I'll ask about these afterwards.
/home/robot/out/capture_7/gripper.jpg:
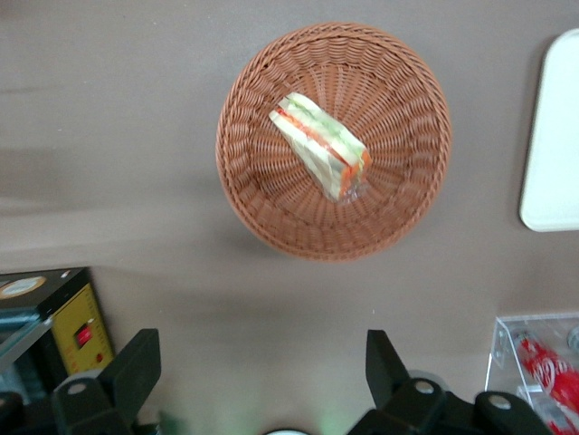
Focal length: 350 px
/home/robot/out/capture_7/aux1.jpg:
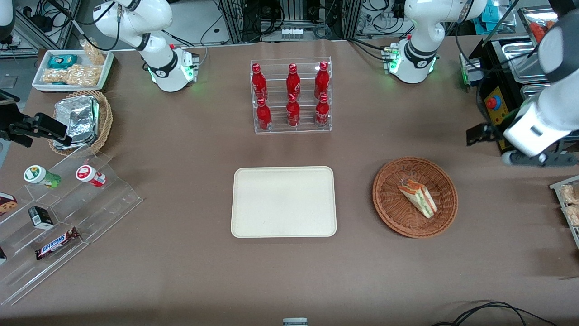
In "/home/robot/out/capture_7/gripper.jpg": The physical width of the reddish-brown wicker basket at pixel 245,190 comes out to 0.287 m.
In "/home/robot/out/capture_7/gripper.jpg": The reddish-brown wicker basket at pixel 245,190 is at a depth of 0.470 m.
